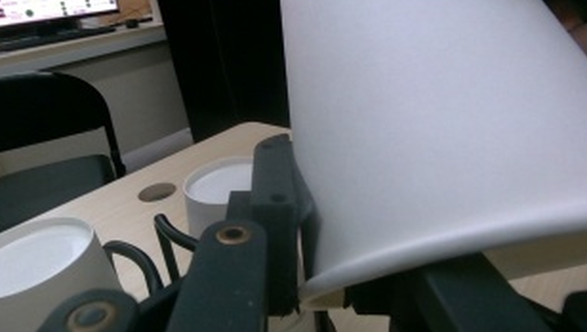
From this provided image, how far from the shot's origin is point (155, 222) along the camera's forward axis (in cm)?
22.3

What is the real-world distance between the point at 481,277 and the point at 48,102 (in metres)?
1.00

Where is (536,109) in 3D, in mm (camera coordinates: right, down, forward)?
(41, -9, 71)

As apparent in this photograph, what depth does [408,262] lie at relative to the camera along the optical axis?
0.07 m

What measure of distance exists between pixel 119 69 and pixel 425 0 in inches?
72.07

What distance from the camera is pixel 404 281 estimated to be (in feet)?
0.24

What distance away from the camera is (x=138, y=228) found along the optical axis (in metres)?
0.46

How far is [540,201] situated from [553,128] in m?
0.01

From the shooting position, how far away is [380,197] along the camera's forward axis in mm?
75

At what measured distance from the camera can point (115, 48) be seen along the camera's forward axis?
1609 mm

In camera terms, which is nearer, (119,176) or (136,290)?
(136,290)

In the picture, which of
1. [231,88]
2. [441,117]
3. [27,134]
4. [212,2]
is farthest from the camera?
[231,88]

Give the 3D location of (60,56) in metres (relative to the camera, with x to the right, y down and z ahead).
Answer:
(-0.855, -0.400, 1.443)

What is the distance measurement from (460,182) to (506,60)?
26 millimetres

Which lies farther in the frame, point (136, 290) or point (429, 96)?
point (136, 290)

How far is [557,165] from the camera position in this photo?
65 mm

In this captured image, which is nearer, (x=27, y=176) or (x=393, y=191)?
(x=393, y=191)

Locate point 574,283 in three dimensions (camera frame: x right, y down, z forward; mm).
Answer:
(213, 88, 329)

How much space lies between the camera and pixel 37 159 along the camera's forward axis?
1.41 m

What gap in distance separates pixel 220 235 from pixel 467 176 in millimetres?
42

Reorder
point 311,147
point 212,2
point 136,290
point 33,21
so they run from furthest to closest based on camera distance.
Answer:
1. point 33,21
2. point 212,2
3. point 136,290
4. point 311,147

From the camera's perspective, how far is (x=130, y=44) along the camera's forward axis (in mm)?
1653
